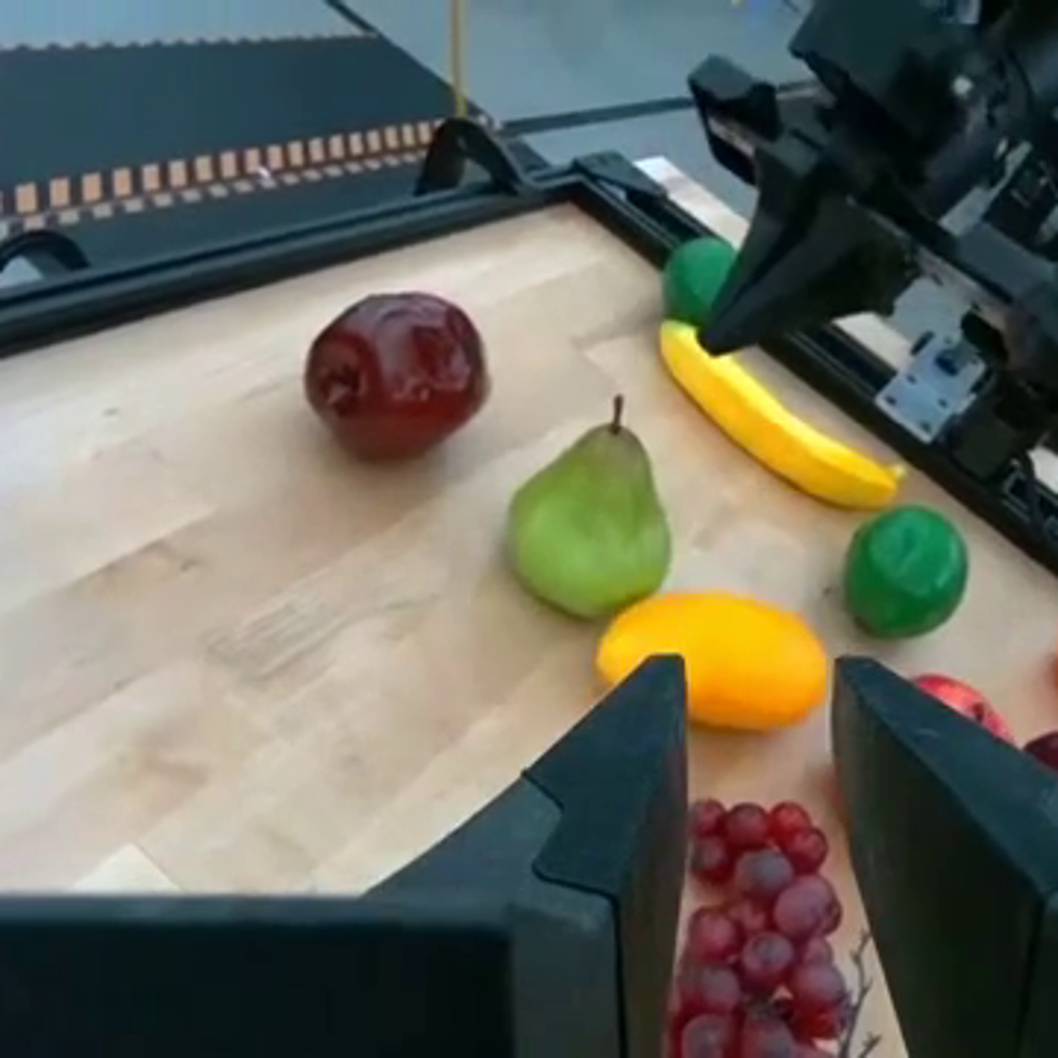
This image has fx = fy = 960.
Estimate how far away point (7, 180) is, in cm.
166.6
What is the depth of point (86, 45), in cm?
206.1
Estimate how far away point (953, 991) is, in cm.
7.2
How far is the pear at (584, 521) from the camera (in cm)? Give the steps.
True size ≈ 7.2 cm
Endpoints: (557, 459), (623, 607)
Apparent size = √((623 - 557)² + (607 - 459)²) = 162 px
Depth = focal length · true size / apparent size = 960 · 7.2 / 162 = 42.7 cm
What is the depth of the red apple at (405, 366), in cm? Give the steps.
True size ≈ 7.8 cm
Endpoints: (331, 426), (466, 318)
Apparent size = √((466 - 331)² + (426 - 318)²) = 173 px
Depth = focal length · true size / apparent size = 960 · 7.8 / 173 = 43.3 cm
